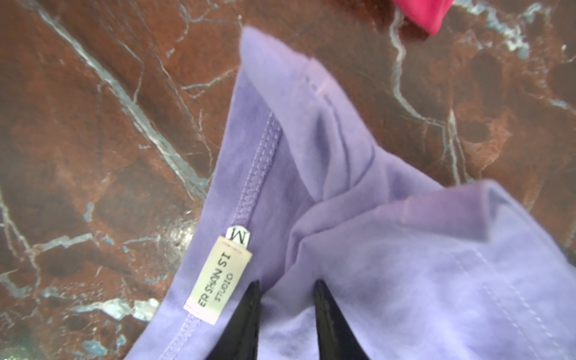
From this vantage point, how far off is pixel (173, 238) (cm)?
around 9.1 cm
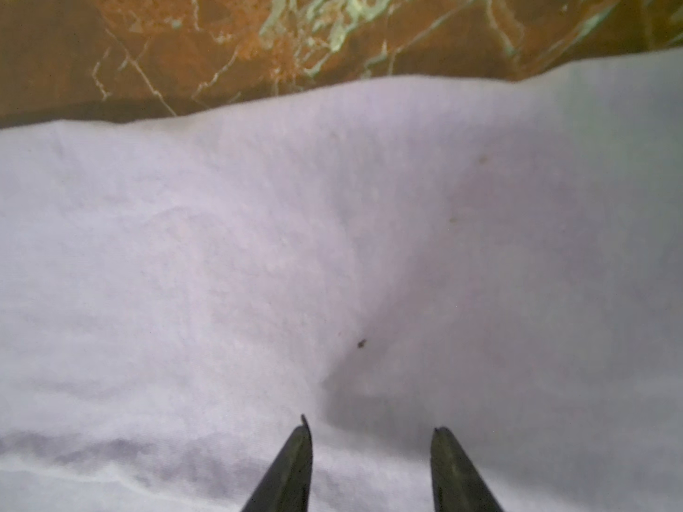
From this vantage point, how far off is pixel (422, 466) (cm)?
around 10.2 cm
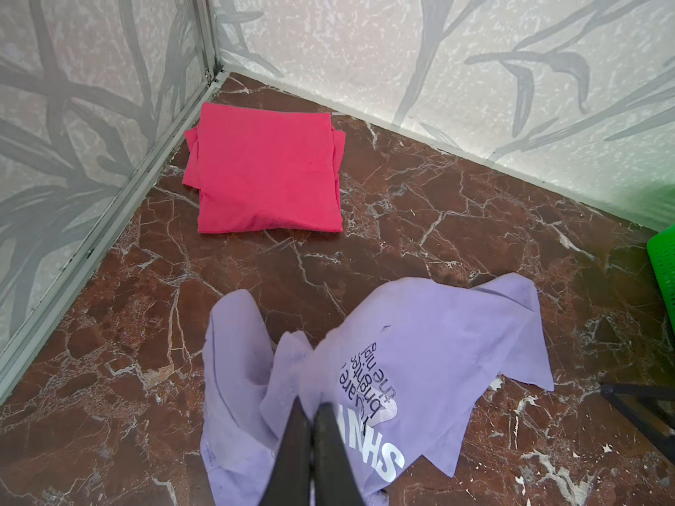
From this vantage point, how far off is pixel (463, 94) (cm)?
around 51.8 cm
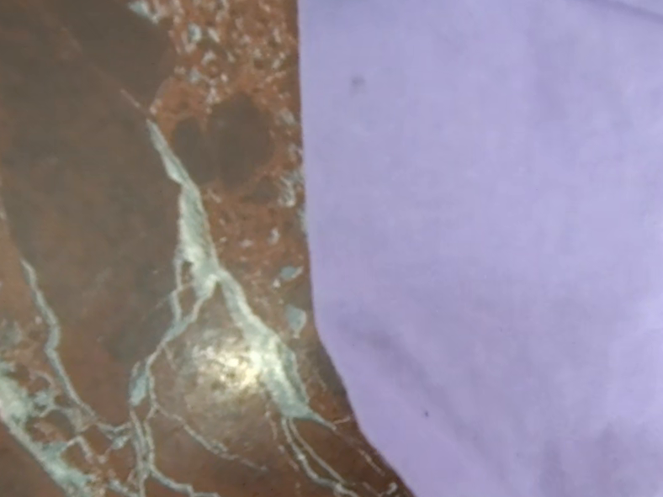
From this vantage point, how far off is pixel (241, 167) (cm)?
around 11.0 cm
